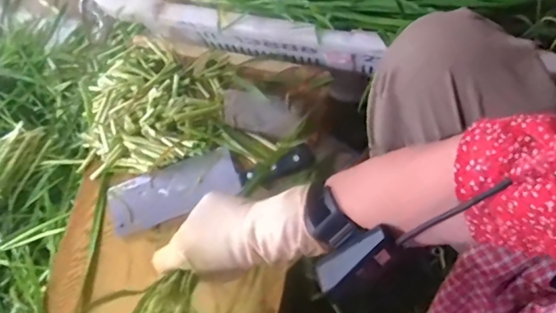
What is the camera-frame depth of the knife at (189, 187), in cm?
66.9
